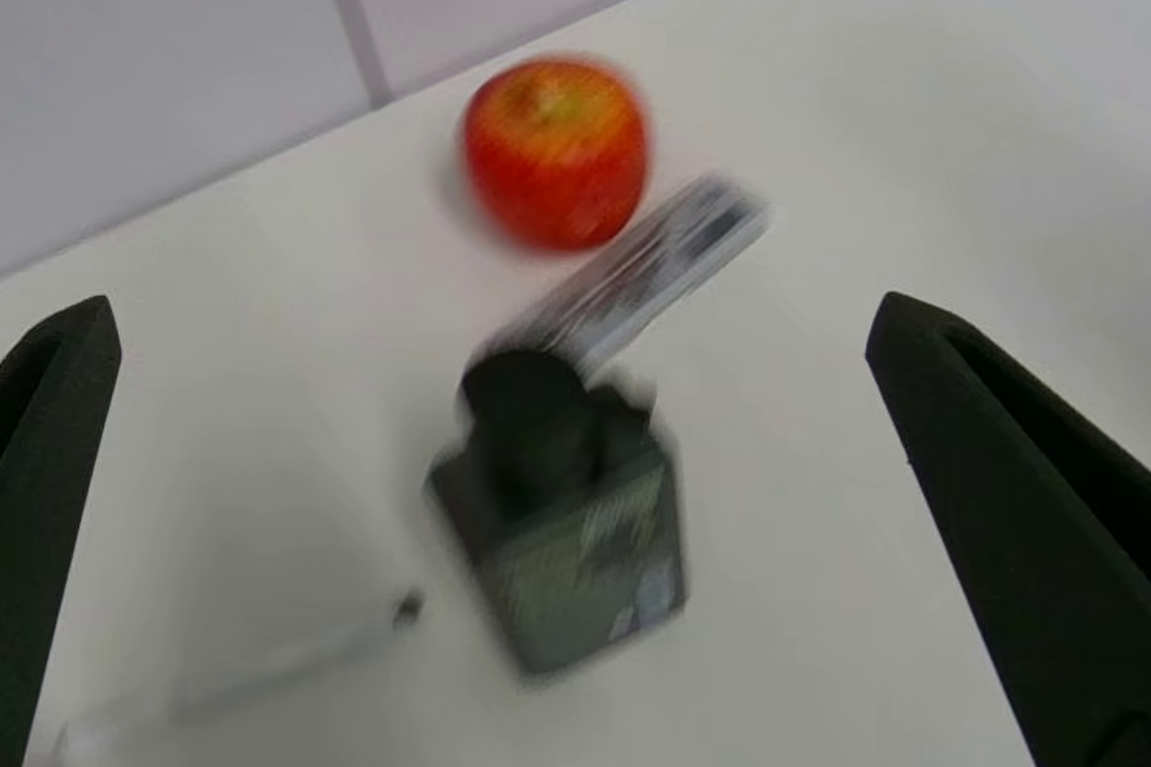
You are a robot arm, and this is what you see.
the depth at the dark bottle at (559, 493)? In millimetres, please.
260
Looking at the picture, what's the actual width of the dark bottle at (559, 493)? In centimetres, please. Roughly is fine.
6
